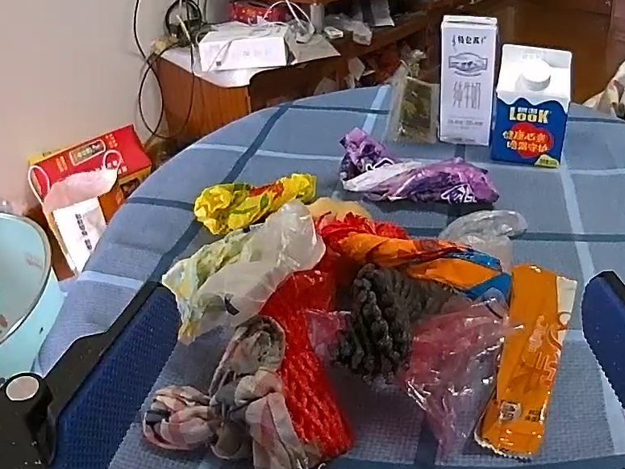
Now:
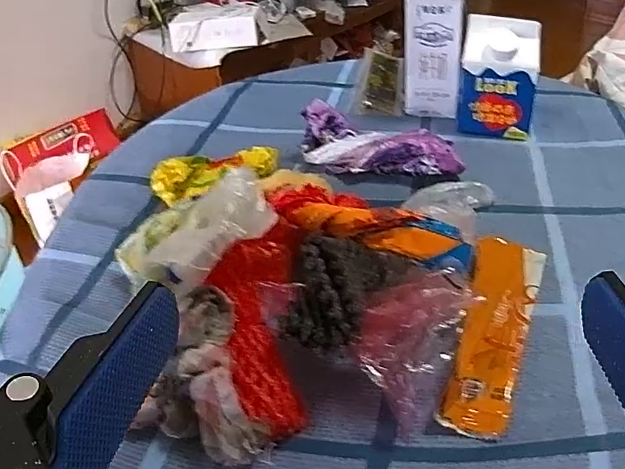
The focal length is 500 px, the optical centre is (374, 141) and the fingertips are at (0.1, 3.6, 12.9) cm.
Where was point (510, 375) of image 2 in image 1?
[543, 398]
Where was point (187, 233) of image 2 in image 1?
[241, 265]
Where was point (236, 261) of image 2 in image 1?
[287, 291]
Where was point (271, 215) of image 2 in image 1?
[321, 248]
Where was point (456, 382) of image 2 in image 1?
[495, 405]
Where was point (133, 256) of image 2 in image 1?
[181, 284]
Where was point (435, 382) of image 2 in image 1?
[474, 405]
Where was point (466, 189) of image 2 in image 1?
[500, 217]
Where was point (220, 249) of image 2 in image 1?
[276, 281]
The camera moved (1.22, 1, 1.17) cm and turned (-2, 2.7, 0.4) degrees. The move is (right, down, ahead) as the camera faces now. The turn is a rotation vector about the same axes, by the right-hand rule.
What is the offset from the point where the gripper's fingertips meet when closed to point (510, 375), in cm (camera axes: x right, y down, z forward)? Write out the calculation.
In image 1: (543, 398)
Lens distortion: too large to triangulate
Depth ≈ 23.6 cm
Right of the camera ≈ 7.1 cm
Down from the camera ≈ 12.3 cm
Offset = (right, down, depth) - fingertips = (7.1, 12.3, 23.6) - (0.1, 3.6, 12.9) = (7.0, 8.7, 10.7) cm
Is that point where the fingertips would close? no
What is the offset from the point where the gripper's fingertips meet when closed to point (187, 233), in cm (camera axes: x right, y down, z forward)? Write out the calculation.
In image 1: (241, 265)
Lens distortion: too large to triangulate
Depth ≈ 20.9 cm
Right of the camera ≈ -8.4 cm
Down from the camera ≈ 4.1 cm
Offset = (right, down, depth) - fingertips = (-8.4, 4.1, 20.9) - (0.1, 3.6, 12.9) = (-8.5, 0.5, 8.0) cm
Is that point where the fingertips would close? no
